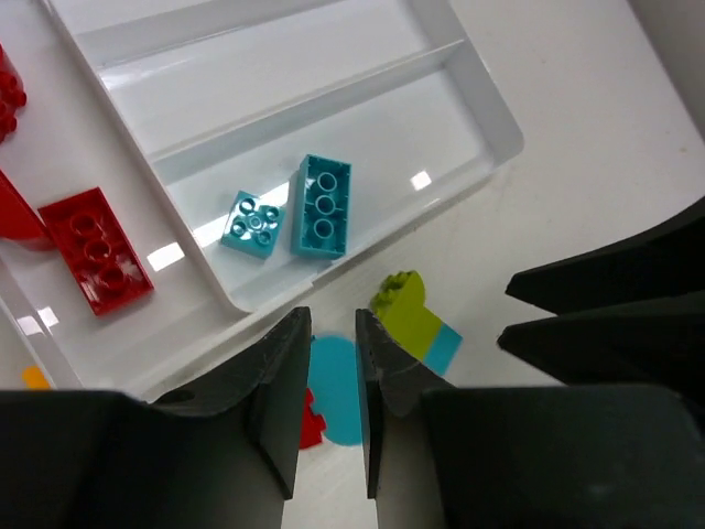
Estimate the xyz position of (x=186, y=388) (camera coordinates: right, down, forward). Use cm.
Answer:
(-3.1, 2.2, 7.9)

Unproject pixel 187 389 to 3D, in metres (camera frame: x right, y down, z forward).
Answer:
(-0.030, 0.022, 0.078)

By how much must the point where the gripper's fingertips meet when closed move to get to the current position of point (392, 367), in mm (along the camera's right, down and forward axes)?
(14, 4, -58)

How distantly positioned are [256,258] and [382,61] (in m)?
0.193

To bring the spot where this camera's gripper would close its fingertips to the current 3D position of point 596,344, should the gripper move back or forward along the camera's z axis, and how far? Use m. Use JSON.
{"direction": "forward", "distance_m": 0.026}

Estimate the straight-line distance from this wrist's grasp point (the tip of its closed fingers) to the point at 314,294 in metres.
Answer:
0.147

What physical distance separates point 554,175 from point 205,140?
12.35 inches

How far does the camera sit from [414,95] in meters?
0.351

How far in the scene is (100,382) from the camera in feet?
0.779

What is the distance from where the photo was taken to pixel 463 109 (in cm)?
36.8

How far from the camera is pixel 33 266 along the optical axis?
0.234 metres

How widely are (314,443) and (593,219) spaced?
13.50 inches

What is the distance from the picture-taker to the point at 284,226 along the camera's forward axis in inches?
11.39

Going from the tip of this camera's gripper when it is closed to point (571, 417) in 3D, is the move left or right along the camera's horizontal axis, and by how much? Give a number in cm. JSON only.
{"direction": "right", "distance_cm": 2.2}

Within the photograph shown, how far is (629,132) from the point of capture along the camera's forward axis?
455 millimetres

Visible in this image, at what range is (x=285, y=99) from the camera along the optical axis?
0.306 m

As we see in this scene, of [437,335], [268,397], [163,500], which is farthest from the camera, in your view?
[437,335]

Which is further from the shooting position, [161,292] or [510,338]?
[161,292]

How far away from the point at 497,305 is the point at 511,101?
0.192 m

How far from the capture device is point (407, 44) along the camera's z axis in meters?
0.357

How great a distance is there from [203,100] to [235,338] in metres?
0.158

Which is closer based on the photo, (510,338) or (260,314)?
(510,338)

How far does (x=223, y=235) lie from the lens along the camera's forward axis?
0.836 ft

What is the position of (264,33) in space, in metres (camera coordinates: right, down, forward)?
(-0.065, -0.171, 0.309)

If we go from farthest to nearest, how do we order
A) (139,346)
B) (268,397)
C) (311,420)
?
(139,346), (311,420), (268,397)

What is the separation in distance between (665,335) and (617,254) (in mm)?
60

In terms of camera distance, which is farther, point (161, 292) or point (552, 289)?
point (161, 292)
